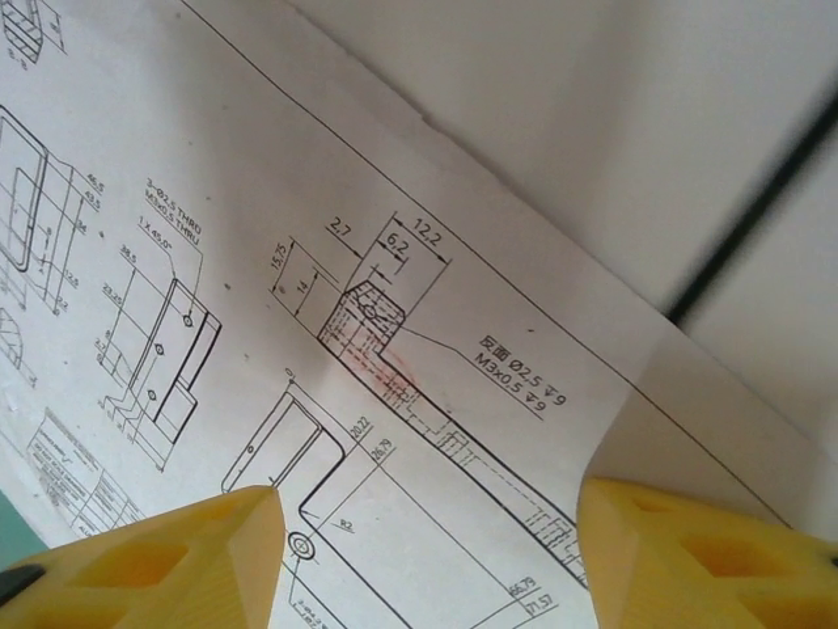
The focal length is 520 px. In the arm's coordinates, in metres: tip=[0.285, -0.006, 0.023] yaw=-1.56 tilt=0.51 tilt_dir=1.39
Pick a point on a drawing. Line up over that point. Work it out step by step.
Drawing: at (45, 195)
Spot straight below the gripper: (456, 475)
Error right in the image ≈ -0.120 m
Error up in the image ≈ 0.049 m
Image right, in the arm's axes = (cos(yaw), sin(yaw)) = (cos(-1.56), sin(-1.56)) = (0.011, -1.000)
Image up, in the arm's axes = (-sin(yaw), cos(yaw)) = (1.000, 0.011)
Move = error right × image right + error up × image up = -0.120 × (0.011, -1.000) + 0.049 × (1.000, 0.011) = (0.048, 0.121) m
Goal = tip + move = (0.285, -0.006) + (0.048, 0.121) = (0.333, 0.115) m
Distance to move = √(0.048² + 0.121²) = 0.130 m
Lined up to begin with (within 0.02 m)? 0.130 ≥ 0.02, so no
